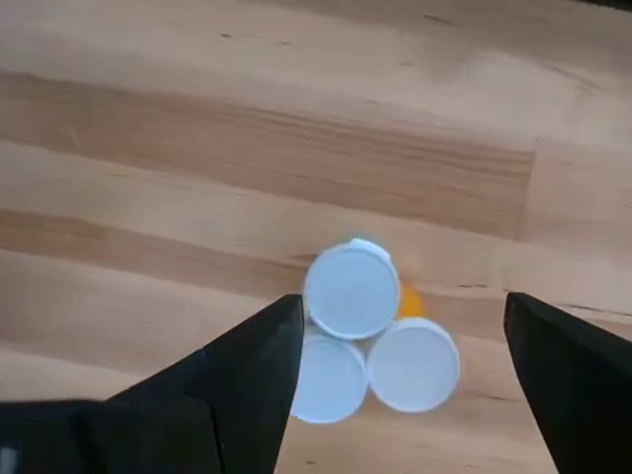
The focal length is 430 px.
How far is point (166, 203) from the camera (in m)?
0.176
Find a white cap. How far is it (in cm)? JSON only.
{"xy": [411, 360], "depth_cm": 11.9}
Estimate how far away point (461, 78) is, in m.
0.173
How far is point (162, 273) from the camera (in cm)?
17.9
